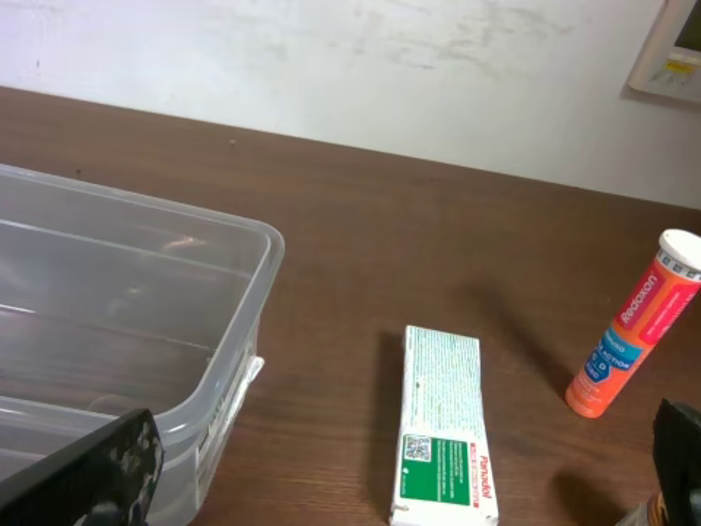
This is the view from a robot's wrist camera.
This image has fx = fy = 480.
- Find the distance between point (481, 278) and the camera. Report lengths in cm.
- 42.4 centimeters.
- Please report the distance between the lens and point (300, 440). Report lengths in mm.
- 267 millimeters.
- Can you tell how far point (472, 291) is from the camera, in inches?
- 16.0 inches.
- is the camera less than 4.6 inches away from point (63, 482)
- Yes.
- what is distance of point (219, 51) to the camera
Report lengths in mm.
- 543 millimeters.
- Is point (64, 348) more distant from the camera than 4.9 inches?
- Yes.
